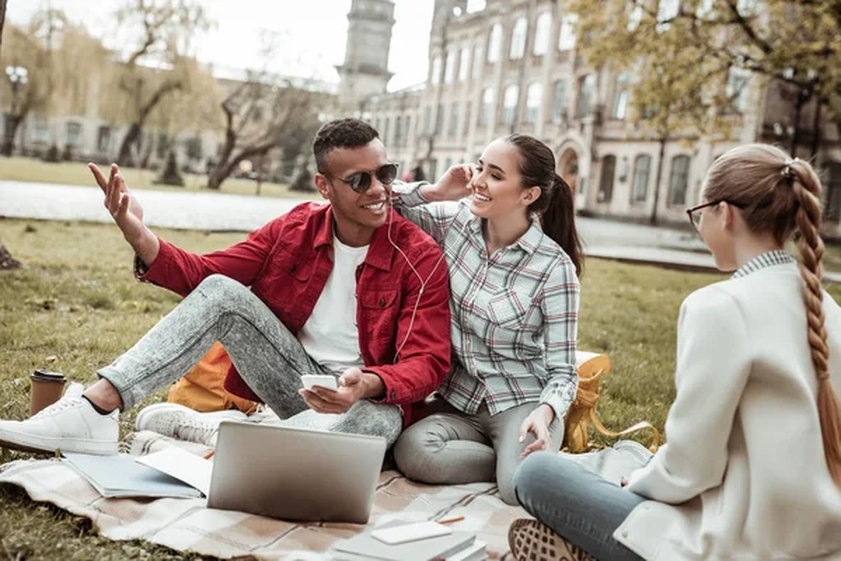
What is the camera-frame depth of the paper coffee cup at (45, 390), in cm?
384.2
